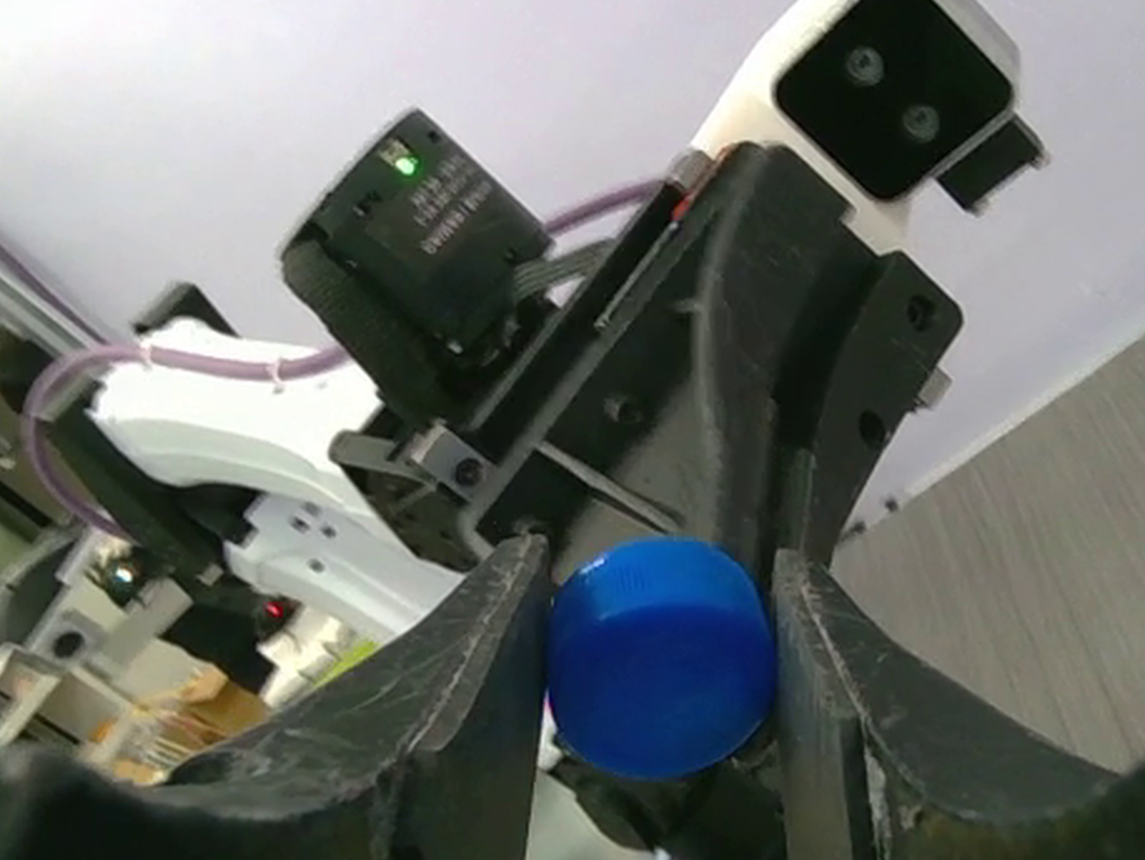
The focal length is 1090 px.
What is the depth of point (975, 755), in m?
0.075
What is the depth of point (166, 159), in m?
0.741
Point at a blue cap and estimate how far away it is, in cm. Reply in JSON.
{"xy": [662, 648], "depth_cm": 13.1}
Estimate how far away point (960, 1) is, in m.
0.227
